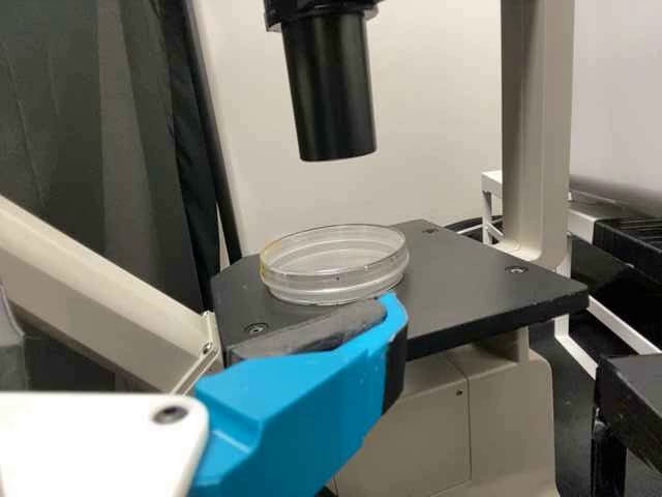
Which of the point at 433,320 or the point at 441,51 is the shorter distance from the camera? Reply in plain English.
It looks like the point at 433,320 is nearer.
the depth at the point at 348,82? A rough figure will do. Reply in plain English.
Depth: 24 cm.
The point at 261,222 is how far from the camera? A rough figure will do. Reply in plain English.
The camera is 115 cm from the point at 261,222.
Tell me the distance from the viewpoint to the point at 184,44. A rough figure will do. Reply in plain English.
Roughly 103 cm.
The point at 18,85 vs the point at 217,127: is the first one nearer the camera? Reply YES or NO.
YES
